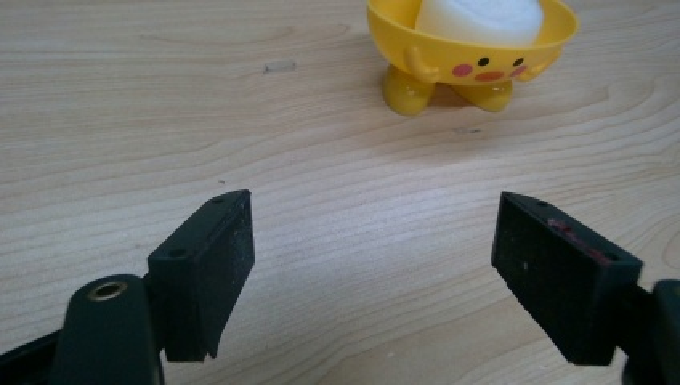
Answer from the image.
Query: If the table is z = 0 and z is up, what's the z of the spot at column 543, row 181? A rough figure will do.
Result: Approx. 0.00 m
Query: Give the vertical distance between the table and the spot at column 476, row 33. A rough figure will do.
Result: Approx. 0.06 m
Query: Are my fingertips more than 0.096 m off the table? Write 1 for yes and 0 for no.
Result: 0
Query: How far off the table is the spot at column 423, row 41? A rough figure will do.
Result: Approx. 0.05 m
